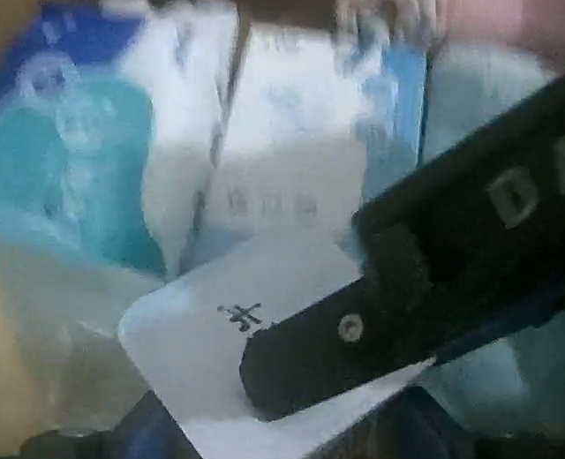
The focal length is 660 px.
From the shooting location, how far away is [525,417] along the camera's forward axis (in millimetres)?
186

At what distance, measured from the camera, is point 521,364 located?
19.0cm

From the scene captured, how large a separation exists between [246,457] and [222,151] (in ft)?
0.47

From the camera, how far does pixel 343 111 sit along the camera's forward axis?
0.24 metres

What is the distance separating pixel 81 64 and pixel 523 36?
0.17 meters

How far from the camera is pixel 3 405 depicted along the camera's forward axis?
169 millimetres

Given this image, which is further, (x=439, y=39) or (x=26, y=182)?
(x=439, y=39)

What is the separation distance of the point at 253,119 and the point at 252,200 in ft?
0.11

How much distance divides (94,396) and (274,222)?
0.294ft

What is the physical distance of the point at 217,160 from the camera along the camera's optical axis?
0.775 feet

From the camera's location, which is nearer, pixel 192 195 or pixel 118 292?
pixel 118 292

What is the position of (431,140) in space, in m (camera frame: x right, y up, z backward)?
(0.055, 0.033, -0.237)

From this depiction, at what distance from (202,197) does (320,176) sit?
0.04 metres

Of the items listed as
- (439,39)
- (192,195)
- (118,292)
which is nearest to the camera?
(118,292)

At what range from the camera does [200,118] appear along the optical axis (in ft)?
0.73

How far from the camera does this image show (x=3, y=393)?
170 millimetres

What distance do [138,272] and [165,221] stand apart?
0.02 metres

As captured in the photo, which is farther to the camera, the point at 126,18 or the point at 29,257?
the point at 126,18

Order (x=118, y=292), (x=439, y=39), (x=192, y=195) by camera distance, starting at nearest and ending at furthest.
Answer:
(x=118, y=292) → (x=192, y=195) → (x=439, y=39)

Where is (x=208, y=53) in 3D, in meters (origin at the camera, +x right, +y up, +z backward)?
(-0.027, 0.065, -0.236)

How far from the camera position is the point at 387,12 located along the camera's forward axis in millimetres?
254

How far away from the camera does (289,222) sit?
0.739ft

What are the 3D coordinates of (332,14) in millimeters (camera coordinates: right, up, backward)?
(21, 91, -267)
